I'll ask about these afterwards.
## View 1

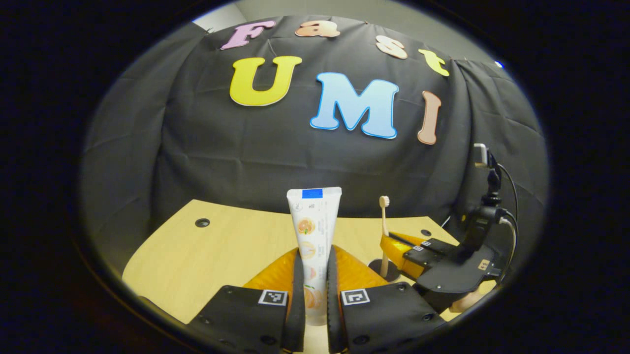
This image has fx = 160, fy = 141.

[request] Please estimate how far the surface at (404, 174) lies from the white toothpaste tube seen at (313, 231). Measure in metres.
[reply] 0.804
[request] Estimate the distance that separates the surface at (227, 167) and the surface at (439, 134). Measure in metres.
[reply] 1.210
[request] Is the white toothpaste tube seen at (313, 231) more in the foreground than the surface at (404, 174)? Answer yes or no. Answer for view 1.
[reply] yes
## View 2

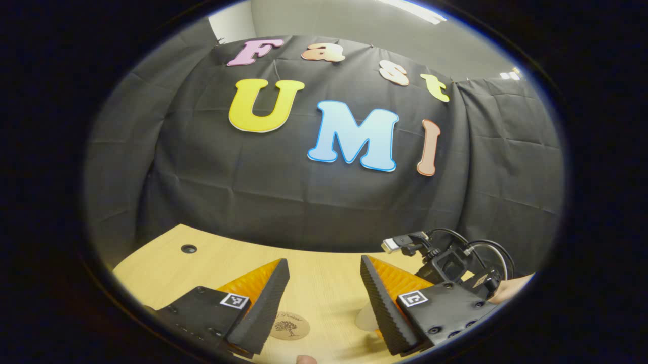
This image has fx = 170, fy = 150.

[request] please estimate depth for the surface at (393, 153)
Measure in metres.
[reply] 0.739
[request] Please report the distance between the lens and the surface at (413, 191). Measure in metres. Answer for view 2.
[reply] 0.764
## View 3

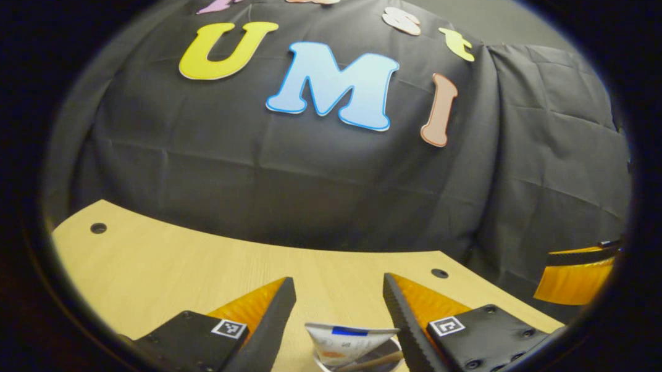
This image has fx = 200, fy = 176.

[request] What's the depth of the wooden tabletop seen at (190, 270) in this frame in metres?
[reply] 0.286
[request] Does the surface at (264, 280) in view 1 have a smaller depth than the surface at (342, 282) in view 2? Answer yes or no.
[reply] yes
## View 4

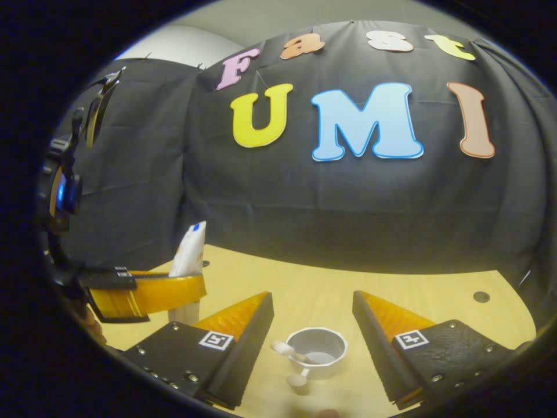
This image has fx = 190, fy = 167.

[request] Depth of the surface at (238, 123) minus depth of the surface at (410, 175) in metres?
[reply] 0.342
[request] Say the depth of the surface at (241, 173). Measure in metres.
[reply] 0.790
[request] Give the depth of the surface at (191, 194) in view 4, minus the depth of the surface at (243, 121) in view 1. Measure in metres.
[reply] 0.352
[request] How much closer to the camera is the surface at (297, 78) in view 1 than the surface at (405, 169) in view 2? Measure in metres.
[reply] 0.149
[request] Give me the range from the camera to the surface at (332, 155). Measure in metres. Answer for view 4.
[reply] 0.561
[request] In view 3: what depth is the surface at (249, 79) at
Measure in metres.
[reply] 0.526
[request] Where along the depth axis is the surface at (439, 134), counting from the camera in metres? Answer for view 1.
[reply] 0.664
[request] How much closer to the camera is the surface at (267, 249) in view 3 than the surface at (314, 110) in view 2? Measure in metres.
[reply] 0.212
